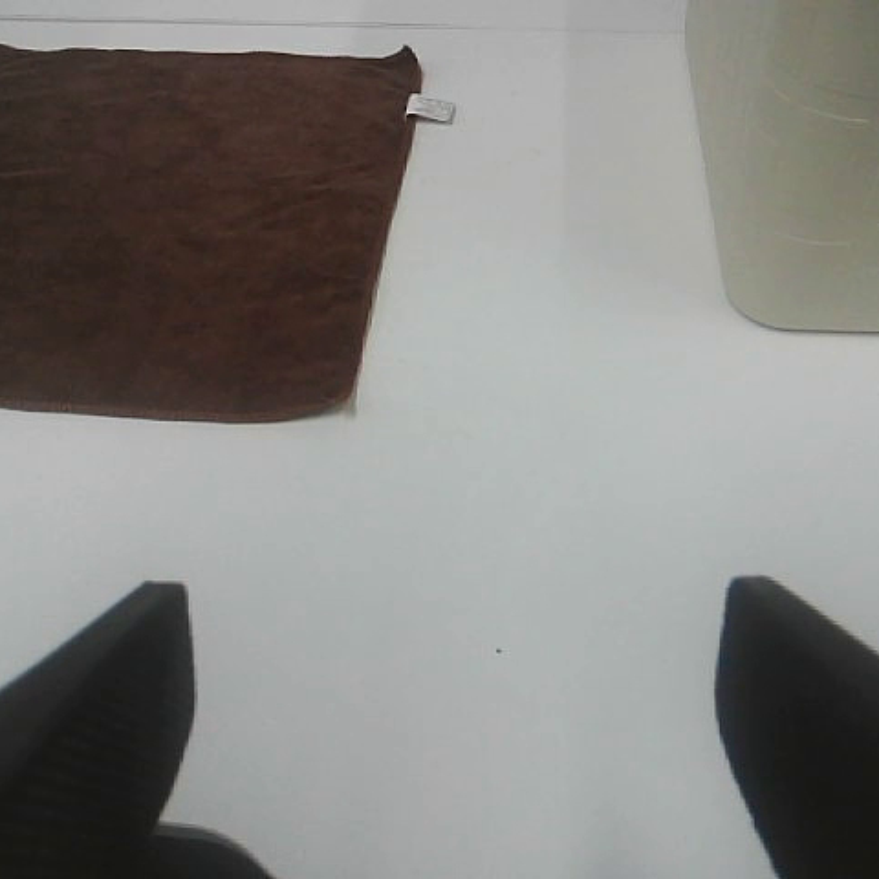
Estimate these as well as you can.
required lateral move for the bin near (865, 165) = Right.
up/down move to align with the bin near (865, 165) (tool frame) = Up by 2.9cm.
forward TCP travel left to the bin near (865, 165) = 28.9cm.
